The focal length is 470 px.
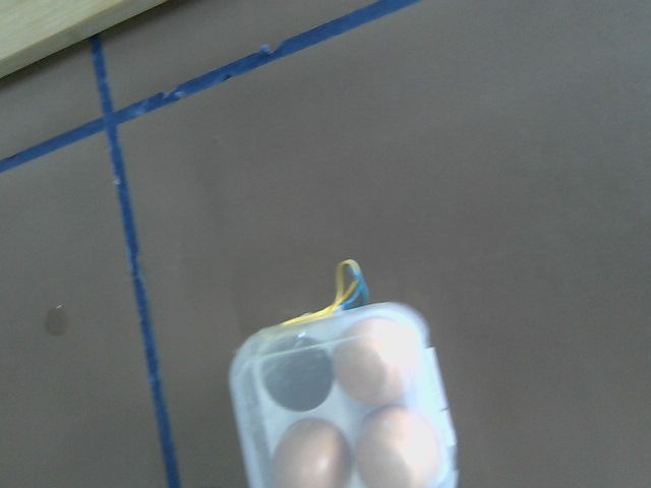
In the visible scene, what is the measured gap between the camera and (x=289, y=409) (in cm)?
26.8

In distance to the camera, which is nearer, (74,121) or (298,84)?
(298,84)

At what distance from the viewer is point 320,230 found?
0.970ft

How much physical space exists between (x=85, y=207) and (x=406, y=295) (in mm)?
242

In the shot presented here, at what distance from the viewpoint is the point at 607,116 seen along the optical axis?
25.1cm

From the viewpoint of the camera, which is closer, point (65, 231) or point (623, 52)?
point (623, 52)

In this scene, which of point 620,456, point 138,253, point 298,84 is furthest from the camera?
point 138,253

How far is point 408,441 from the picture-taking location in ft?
0.736

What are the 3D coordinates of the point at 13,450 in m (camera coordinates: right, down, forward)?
(-0.242, 0.161, 0.362)

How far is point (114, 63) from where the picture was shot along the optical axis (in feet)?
1.123

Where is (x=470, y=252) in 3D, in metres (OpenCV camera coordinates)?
(0.082, 0.006, 0.270)

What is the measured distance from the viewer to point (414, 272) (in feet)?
0.912

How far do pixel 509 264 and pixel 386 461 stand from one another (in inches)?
4.90

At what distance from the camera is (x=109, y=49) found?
344 millimetres

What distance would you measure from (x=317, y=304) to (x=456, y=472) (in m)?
0.125

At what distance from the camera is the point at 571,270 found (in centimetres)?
25.4

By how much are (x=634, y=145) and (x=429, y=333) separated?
5.84 inches

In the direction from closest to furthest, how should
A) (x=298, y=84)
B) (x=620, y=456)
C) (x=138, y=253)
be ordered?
(x=620, y=456) < (x=298, y=84) < (x=138, y=253)

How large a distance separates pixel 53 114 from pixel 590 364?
40.0 centimetres

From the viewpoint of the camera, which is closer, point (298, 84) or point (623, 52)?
point (623, 52)

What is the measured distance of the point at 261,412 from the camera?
0.888 feet

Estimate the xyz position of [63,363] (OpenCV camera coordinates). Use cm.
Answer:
(-19.6, 9.0, 34.9)

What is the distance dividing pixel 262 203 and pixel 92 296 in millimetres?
149
